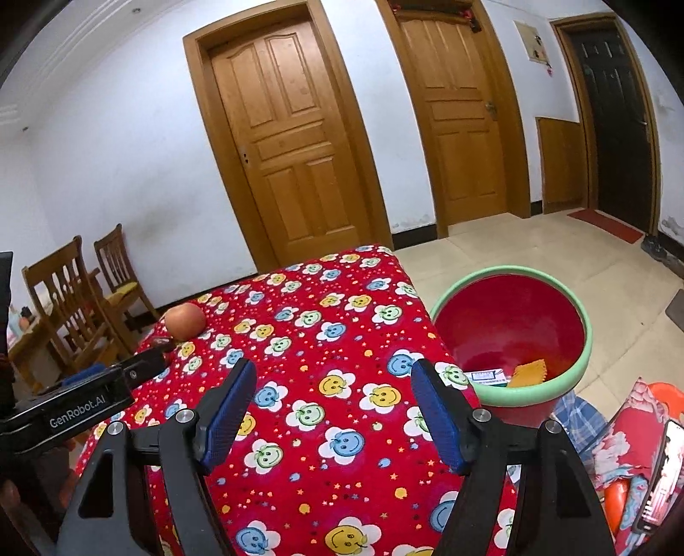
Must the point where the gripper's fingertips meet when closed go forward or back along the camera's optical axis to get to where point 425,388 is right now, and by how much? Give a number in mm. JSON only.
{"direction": "back", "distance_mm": 35}

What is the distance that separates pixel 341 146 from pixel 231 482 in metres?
1.916

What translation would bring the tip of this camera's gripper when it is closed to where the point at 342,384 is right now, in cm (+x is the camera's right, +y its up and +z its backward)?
(0.5, -5.7, -13.0)

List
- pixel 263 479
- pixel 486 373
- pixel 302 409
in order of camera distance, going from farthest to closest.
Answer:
pixel 486 373 → pixel 302 409 → pixel 263 479

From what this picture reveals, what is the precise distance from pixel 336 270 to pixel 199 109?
163.3 centimetres

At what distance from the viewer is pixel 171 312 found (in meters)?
0.408

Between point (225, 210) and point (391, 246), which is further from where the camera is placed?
point (391, 246)

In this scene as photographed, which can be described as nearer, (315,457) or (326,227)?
(315,457)

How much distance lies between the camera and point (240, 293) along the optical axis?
1.644ft

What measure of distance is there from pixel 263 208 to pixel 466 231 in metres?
1.558

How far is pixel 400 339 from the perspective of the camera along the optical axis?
28.6cm

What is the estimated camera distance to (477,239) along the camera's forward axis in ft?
5.505

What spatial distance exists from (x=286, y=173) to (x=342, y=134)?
0.490 m

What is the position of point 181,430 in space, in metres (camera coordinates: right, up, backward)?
(-0.047, -0.042, -0.062)

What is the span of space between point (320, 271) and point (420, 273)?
114.6 cm

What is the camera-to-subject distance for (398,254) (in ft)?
5.914

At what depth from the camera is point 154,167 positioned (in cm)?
136.7

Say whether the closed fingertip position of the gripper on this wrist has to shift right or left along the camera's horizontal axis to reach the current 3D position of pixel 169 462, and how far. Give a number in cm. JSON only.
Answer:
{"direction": "left", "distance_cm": 4.6}

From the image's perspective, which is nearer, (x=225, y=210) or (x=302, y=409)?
(x=302, y=409)

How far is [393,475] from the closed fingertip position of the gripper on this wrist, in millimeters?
113

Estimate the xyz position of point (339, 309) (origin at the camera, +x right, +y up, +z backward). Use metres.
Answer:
(0.005, -0.023, -0.370)

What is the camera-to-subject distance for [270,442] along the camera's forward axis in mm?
216

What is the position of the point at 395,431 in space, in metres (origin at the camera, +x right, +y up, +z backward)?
(0.049, -0.114, -0.194)

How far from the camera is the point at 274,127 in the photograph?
5.163ft

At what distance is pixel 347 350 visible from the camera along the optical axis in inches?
11.68

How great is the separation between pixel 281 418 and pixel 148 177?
1957 mm

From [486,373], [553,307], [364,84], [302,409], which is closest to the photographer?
[302,409]
